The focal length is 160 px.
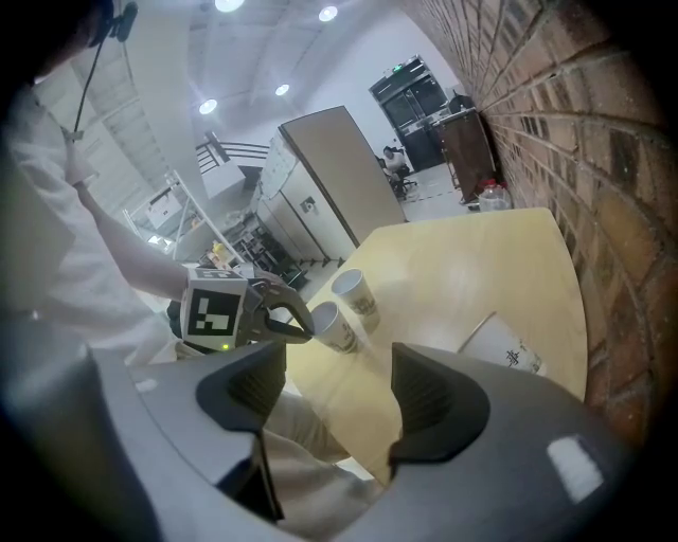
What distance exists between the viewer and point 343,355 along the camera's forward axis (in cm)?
28.2

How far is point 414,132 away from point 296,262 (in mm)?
5044

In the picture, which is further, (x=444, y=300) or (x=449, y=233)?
(x=449, y=233)

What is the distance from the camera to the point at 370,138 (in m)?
4.433

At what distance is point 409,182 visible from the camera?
3696 mm

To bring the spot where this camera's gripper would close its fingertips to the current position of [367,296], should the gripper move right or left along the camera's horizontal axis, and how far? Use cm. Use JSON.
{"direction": "right", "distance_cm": 6.4}

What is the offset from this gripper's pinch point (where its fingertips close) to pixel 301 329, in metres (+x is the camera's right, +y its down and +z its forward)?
(-0.054, 0.057, 0.141)

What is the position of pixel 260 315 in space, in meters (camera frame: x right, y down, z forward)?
(-0.108, 0.073, 0.201)

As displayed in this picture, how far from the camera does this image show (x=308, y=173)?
149.8 centimetres

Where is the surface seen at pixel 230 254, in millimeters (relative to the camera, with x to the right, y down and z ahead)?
(-1029, -80, 1350)

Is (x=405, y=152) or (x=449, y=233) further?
(x=405, y=152)

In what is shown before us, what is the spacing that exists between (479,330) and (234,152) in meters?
5.274

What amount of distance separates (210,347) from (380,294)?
329 mm

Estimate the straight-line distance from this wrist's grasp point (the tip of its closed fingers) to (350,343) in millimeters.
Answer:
196

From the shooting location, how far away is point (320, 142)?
1.469 metres

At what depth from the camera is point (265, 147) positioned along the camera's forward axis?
146.23 inches

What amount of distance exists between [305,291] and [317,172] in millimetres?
1612

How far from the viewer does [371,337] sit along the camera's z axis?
0.283m

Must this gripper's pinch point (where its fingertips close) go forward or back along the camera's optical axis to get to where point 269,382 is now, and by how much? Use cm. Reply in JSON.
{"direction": "back", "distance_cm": 3.9}

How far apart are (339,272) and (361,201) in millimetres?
1477

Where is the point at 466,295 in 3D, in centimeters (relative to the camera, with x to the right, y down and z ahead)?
(22.2, 5.7, 23.0)

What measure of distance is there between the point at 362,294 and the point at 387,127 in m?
5.843

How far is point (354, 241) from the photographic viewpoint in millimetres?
1867

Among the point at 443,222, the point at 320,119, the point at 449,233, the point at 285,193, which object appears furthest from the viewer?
the point at 285,193

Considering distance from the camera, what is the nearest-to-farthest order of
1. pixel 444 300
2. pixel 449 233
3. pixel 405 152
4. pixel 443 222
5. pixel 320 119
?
1. pixel 444 300
2. pixel 449 233
3. pixel 443 222
4. pixel 320 119
5. pixel 405 152

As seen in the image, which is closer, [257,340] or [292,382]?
[257,340]

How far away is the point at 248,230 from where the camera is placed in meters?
4.070
